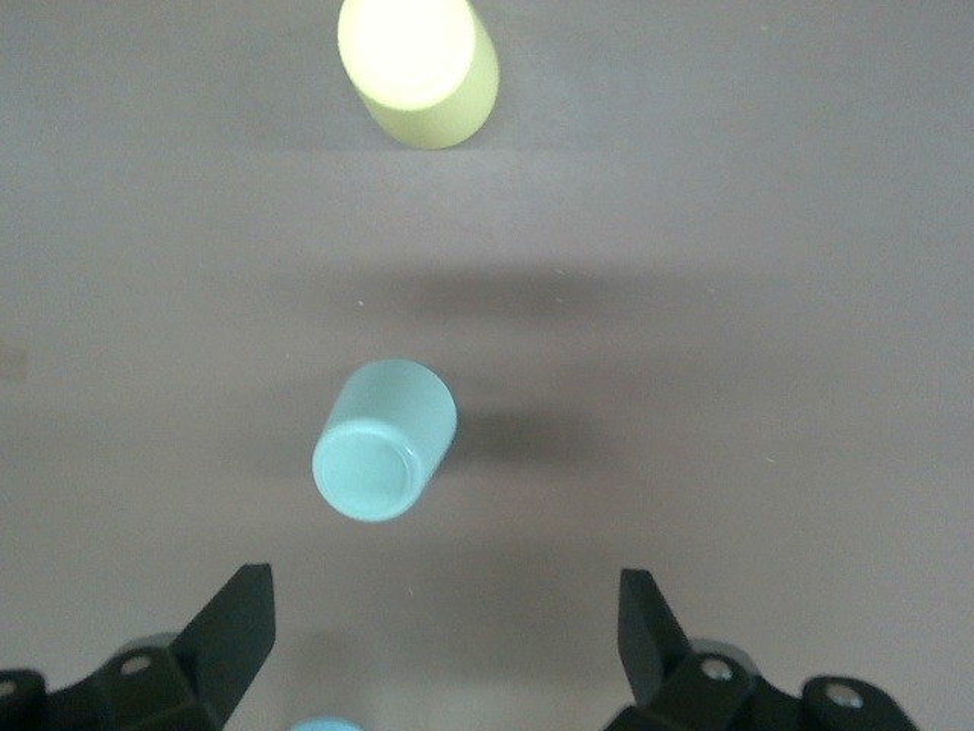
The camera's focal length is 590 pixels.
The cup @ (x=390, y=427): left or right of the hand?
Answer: left
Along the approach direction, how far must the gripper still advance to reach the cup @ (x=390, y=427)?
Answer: 12.5 centimetres
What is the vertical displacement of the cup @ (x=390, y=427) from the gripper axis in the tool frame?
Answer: 1.7 centimetres up
